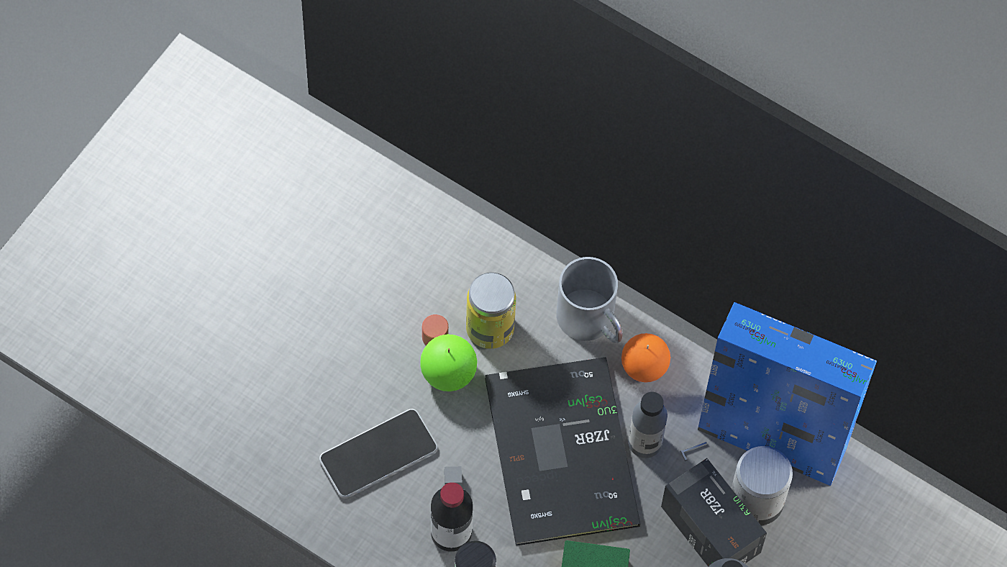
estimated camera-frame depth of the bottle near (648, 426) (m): 3.85
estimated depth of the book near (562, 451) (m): 3.93
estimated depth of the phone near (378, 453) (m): 3.92
